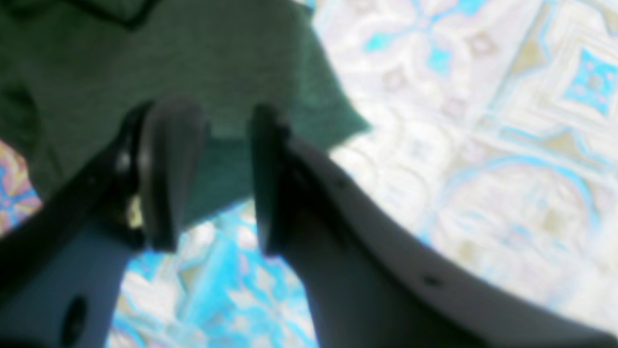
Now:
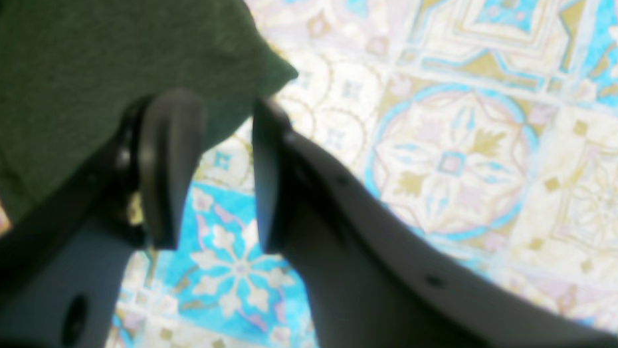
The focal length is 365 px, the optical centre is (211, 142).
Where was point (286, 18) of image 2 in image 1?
[362, 67]
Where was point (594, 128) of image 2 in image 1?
out of view
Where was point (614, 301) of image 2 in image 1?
out of view
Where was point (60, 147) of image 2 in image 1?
hidden
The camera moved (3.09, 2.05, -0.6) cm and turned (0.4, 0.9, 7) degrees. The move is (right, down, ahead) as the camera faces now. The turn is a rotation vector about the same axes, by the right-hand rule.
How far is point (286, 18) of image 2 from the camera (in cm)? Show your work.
Match in image 1: (362, 67)
Lens distortion: small
Corrected for the turn = (362, 67) rotated by (-0.4, -0.9, -7) degrees = (345, 53)
Disparity in x = 345 - 286 = 59 px
Pixels from centre = 345 - 211 = 134 px
Depth = (focal length * move right - pixels from centre * move ahead) / disparity = (365 * 3.09 - 134 * (-0.6)) / 59 = (1127.85 - (-80.4)) / 59 = 1208.25 / 59 = 20.5 cm
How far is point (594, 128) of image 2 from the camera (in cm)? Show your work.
Match in image 1: out of view, so can't triangulate
Depth by eye: about 19.0 cm
